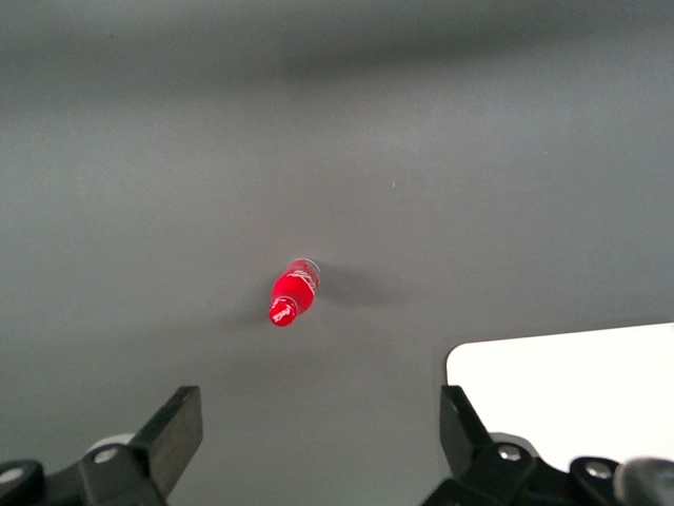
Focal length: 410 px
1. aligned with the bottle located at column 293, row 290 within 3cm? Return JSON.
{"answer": false}
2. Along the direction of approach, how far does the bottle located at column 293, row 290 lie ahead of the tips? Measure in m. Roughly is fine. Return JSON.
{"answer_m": 0.30}
